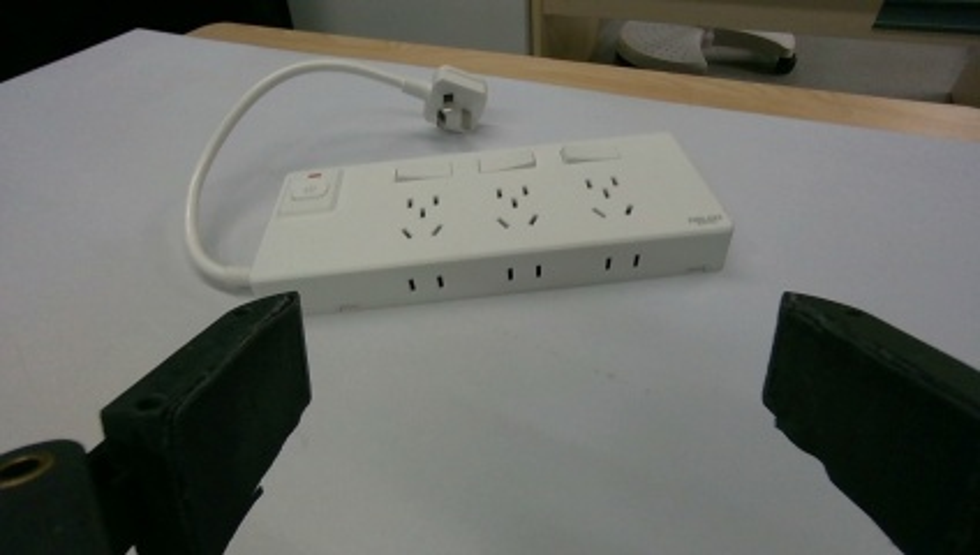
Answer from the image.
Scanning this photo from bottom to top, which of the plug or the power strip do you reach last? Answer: the plug
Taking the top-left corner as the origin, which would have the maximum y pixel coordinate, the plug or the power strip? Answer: the power strip
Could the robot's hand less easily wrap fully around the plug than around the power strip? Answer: no
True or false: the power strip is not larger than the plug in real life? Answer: false
